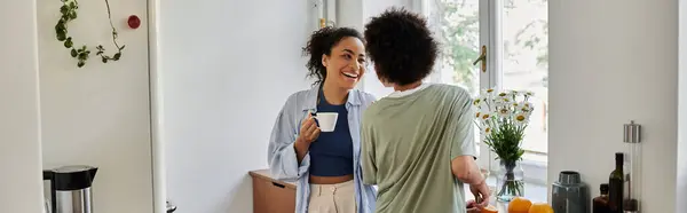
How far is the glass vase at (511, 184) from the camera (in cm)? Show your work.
Opposite edges: (507, 162), (507, 202)
Actual span ≈ 14.5 cm
Span in pixels = 202 - 162 = 40 px
Focal length ≈ 620 px
Depth = focal length · actual span / span in pixels = 620 · 14.5 / 40 = 224.8 cm
